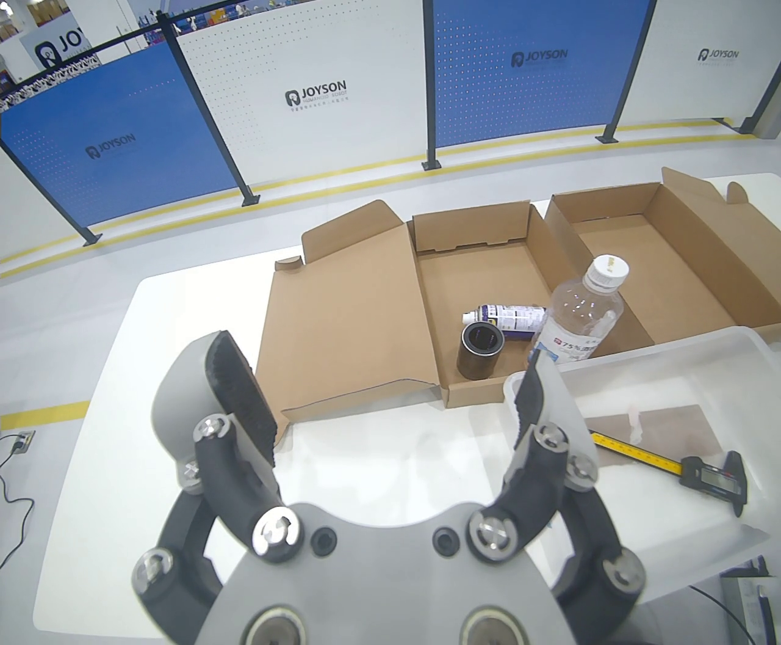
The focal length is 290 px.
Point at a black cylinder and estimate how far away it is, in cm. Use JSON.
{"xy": [481, 341], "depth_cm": 37.5}
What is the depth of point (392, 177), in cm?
221.8
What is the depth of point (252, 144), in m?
2.048
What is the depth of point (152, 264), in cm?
203.3
